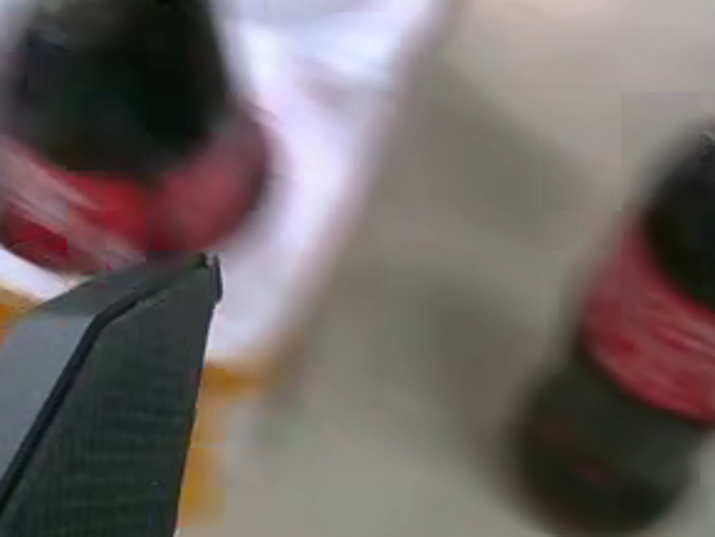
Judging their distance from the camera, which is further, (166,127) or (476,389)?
(476,389)

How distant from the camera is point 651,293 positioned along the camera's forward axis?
0.668 feet

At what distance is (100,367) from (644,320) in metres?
0.154

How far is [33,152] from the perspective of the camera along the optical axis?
166 mm

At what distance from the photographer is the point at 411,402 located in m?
0.276

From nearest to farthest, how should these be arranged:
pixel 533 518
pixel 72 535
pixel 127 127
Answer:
pixel 72 535
pixel 127 127
pixel 533 518

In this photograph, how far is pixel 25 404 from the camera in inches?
2.80

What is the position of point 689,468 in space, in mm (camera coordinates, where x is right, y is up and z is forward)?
(86, -52, 249)

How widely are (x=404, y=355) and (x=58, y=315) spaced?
20.7 cm

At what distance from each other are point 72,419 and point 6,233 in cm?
11.5

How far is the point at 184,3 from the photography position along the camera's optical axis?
0.520 feet

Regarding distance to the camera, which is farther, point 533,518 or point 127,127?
point 533,518

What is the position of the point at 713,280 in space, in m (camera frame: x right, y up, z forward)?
(0.072, -0.003, 0.193)

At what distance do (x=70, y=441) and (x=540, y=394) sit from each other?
0.206m

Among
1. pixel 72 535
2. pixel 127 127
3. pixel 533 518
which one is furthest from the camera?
pixel 533 518

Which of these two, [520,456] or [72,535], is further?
[520,456]

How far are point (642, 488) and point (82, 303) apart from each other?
0.198 metres

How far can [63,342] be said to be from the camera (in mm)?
77

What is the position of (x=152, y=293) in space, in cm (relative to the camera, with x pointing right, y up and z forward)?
(-1.8, -0.2, 9.0)

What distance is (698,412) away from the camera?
0.217m

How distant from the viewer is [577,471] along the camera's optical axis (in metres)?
0.252

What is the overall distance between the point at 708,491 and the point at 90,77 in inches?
8.11

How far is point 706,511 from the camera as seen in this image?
0.270 metres
